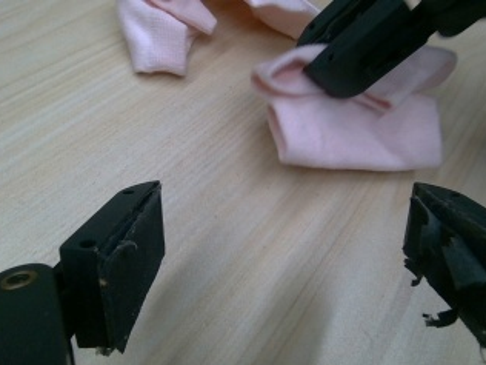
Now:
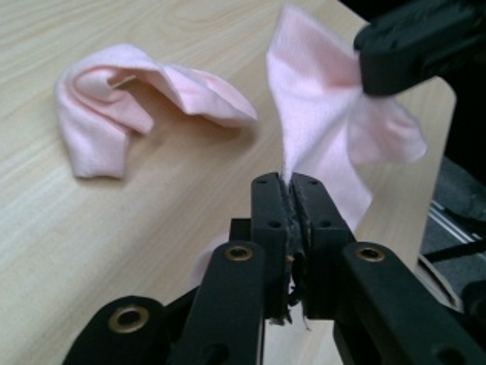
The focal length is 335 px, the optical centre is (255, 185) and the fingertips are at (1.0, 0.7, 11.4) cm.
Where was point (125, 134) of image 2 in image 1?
[186, 29]
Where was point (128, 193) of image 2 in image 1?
[189, 92]
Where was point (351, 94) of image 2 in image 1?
out of view
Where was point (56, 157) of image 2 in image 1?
[117, 57]
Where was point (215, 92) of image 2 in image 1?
out of view
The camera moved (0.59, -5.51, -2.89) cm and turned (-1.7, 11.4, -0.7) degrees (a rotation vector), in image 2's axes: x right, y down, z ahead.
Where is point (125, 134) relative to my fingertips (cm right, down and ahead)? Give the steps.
Same point in image 1: (186, 29)
Lens distortion: small
Without the rotation = (186, 29) rotated by (1.7, -11.4, 0.7) degrees = (113, 5)
Parallax in y = 5 - 134 = -129 px
Pixels from centre = 5 - 185 = -180 px
Depth = (focal length * move down - pixels from centre * move ahead) / parallax = (335 * (-5.51) - (-180) * (-2.89)) / (-129) = (-1845.85 - 520.2) / (-129) = -2366.05 / (-129) = 18.3 cm
Right of the camera = (x - centre x) * depth / focal length = (125 - 255) * 18.3 / 335 = -7.1 cm
Down from the camera = (y - centre y) * depth / focal length = (134 - 185) * 18.3 / 335 = -2.8 cm
Offset = (right, down, depth) - fingertips = (-7.1, -2.8, 18.3) - (1.0, 0.7, 11.4) = (-8.1, -3.5, 6.9) cm
Is that point where the fingertips would close? no
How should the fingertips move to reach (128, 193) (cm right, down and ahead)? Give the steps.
Same point in image 1: (189, 92)
Lens distortion: small
Without the rotation = (189, 92) rotated by (1.7, -11.4, 0.7) degrees = (116, 74)
Parallax in y = 74 - 193 = -119 px
Pixels from centre = 74 - 185 = -111 px
Depth = (focal length * move down - pixels from centre * move ahead) / parallax = (335 * (-5.51) - (-111) * (-2.89)) / (-119) = (-1845.85 - 320.79) / (-119) = -2166.64 / (-119) = 18.2 cm
Right of the camera = (x - centre x) * depth / focal length = (128 - 255) * 18.2 / 335 = -6.9 cm
Down from the camera = (y - centre y) * depth / focal length = (193 - 185) * 18.2 / 335 = 0.4 cm
Offset = (right, down, depth) - fingertips = (-6.9, 0.4, 18.2) - (1.0, 0.7, 11.4) = (-7.9, -0.3, 6.8) cm
Is that point where the fingertips would close? no
